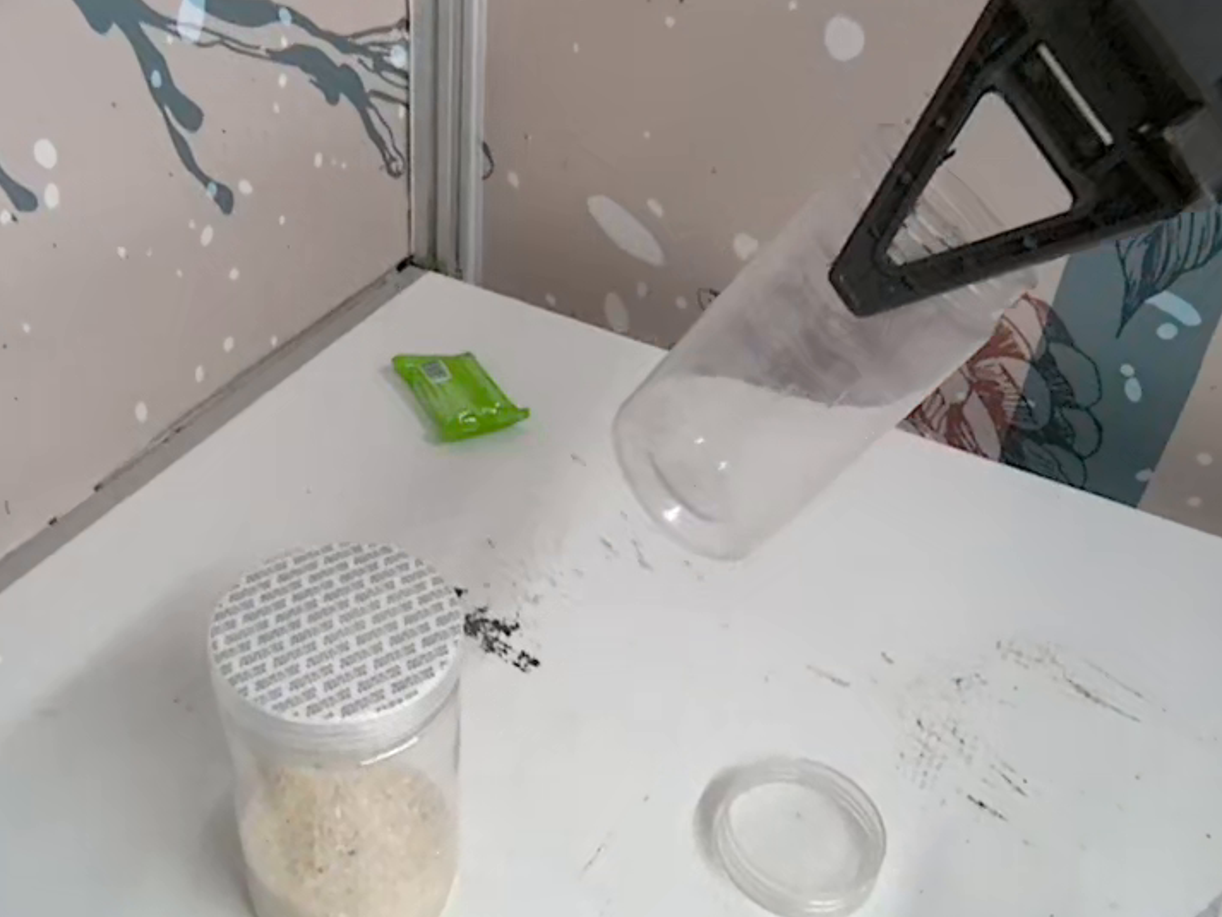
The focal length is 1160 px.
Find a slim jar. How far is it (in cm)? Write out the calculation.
Pixel: (336, 623)
Edge pixels: (232, 754), (458, 754)
Size in pixels = 458 − 232 = 226 px
True size ≈ 7.3 cm
Depth = focal length × true size ÷ size in pixels = 1160 × 7.3 ÷ 226 = 37.5 cm
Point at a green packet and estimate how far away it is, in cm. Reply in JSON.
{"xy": [461, 395], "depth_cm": 69.5}
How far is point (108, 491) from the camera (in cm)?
65.3
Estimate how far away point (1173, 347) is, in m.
0.663
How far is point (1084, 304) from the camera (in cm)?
67.5
